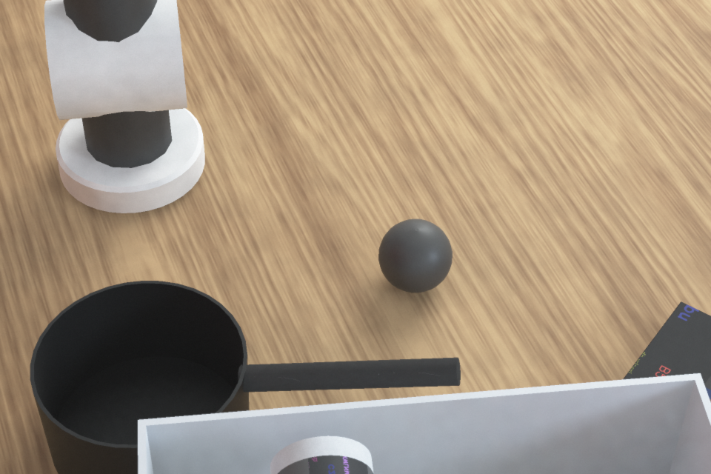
What depth would a depth sensor at the camera report for the ball at pixel (415,255)? -> approx. 1.27 meters
please estimate depth for the pot at pixel (169,371) -> approx. 1.25 meters
i need the depth for point (86,402) -> approx. 1.22 meters
what depth is point (79,229) at -> approx. 1.37 meters
What's the spatial distance between the ball at pixel (415,255) and the pot at pixel (169,371)? -> approx. 0.24 meters
the depth at point (280,375)? -> approx. 1.13 meters
Who's closer to the camera, point (578,96) or point (434,229)? -> point (434,229)
